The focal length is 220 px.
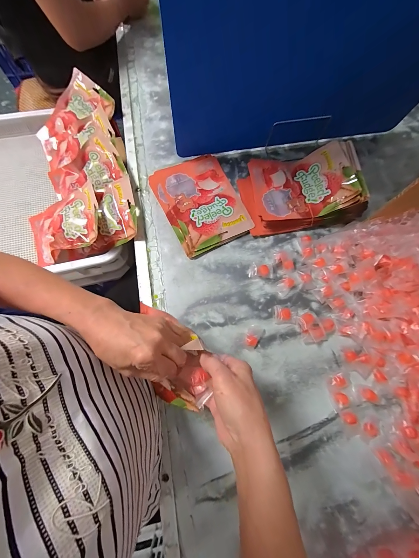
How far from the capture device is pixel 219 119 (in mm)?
554

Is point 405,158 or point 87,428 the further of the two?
point 405,158

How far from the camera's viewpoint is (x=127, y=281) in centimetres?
54.7

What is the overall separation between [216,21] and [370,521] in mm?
847

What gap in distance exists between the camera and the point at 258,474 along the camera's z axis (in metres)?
0.19

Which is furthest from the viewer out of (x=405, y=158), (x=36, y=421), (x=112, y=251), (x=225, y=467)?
(x=405, y=158)

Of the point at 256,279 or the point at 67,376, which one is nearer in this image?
the point at 67,376

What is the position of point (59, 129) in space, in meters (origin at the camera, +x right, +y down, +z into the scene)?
(-0.410, -0.410, 0.598)

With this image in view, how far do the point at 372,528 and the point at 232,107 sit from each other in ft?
2.86

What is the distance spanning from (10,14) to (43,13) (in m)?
0.14

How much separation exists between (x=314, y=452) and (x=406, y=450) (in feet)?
0.49

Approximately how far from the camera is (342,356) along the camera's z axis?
16.80 inches

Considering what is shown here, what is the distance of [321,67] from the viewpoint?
505 mm

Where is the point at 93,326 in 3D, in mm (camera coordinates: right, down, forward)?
(-133, 54, 250)

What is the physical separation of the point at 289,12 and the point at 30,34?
0.72 metres

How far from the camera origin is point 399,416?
0.40 meters

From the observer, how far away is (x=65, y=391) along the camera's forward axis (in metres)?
0.21

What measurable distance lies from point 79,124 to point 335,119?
70.3cm

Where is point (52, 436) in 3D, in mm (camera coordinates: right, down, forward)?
(-136, 137, 190)

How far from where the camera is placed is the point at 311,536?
1.155ft

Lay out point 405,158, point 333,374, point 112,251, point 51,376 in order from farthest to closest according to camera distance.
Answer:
point 405,158 → point 112,251 → point 333,374 → point 51,376

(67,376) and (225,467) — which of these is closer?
(67,376)

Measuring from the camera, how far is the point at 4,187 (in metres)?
0.60
